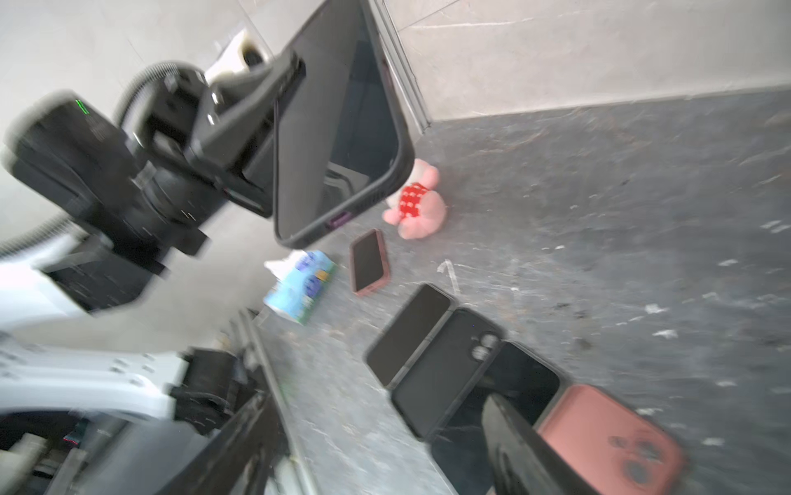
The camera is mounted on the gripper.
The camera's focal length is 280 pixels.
how far in front of the tool tip is the dark glossy phone located at <438, 382>, along the approach
Give it in meters. Leave out the unit.
=> 0.171
To center the gripper on the pink-cased phone located at <375, 284>, go left or right?
=> left
how far in front of the tool tip is the pink-cased phone located at <375, 284>, along the approach
Give it in meters. Leave out the unit.
=> 0.359
State the lateral offset of the dark glossy phone located at <438, 382> with respect to the gripper tips. Give it in meters.
=> right 0.068
